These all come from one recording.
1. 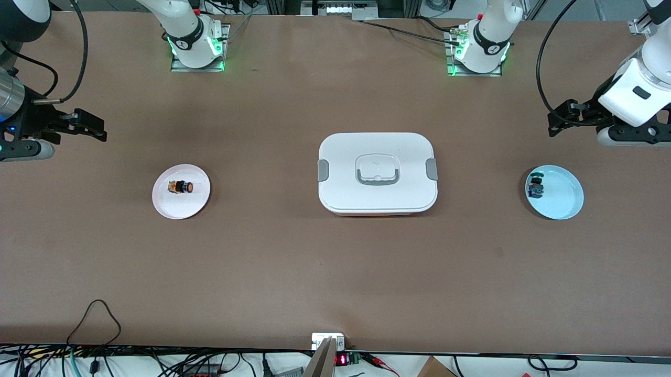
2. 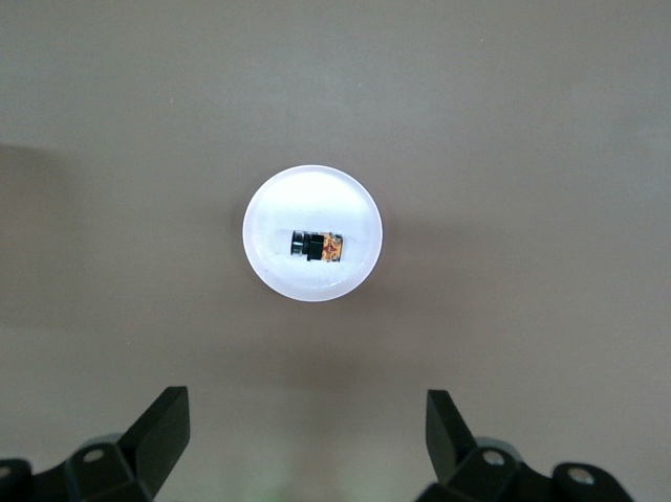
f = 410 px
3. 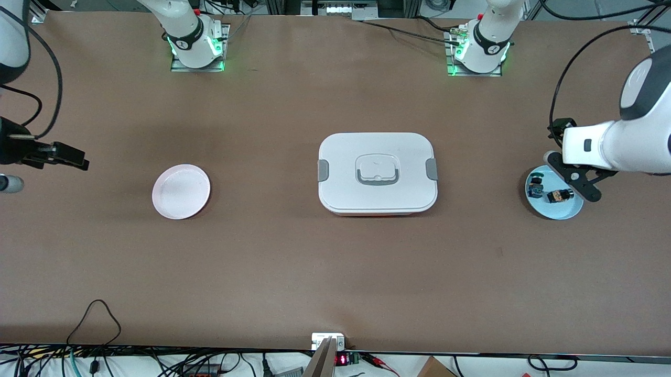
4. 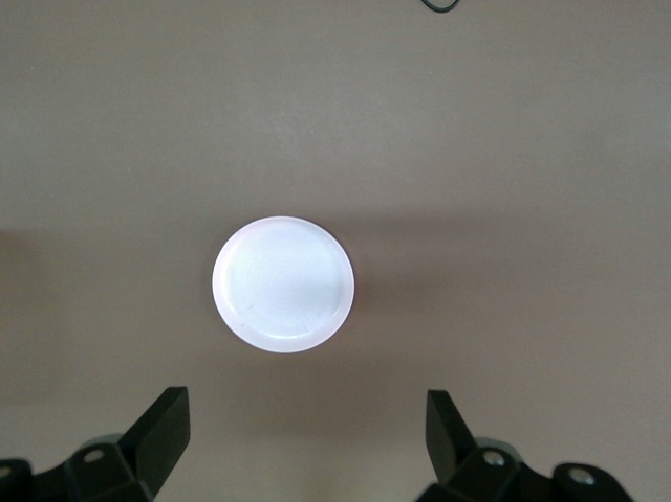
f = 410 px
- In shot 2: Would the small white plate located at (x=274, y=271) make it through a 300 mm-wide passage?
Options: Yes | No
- Yes
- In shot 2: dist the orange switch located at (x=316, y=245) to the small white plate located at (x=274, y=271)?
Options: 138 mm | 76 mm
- 76 mm
